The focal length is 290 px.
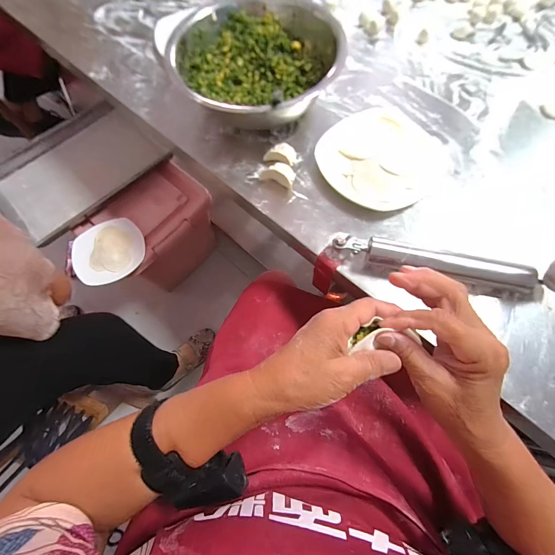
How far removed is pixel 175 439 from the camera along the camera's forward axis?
0.228 m

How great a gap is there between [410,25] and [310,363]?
713 millimetres

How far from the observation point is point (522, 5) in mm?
583

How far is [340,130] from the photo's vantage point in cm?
46.9

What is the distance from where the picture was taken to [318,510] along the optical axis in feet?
0.789

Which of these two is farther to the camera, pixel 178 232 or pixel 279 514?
pixel 178 232

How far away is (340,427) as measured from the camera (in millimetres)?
355

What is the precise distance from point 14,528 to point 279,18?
28.40 inches

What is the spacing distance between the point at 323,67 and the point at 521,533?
627mm

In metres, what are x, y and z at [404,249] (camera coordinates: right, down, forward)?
(0.162, -0.036, 0.372)

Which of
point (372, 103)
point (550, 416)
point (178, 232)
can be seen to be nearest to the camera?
point (550, 416)

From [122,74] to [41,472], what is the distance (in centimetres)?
63.8

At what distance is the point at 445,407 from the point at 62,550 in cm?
27.9

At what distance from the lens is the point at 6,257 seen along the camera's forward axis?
0.364 metres

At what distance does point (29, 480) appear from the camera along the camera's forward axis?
0.777ft

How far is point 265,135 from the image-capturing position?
496mm

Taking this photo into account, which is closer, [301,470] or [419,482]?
[301,470]

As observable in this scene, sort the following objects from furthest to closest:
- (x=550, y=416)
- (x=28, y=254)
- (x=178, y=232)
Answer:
(x=178, y=232)
(x=28, y=254)
(x=550, y=416)

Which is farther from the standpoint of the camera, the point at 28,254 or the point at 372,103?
the point at 372,103

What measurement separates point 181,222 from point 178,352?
40.2cm

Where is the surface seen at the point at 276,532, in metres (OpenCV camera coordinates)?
(-0.001, 0.186, 0.213)

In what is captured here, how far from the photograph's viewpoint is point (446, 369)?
0.730ft

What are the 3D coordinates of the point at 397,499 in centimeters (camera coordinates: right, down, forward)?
(11.7, 21.7, 28.4)
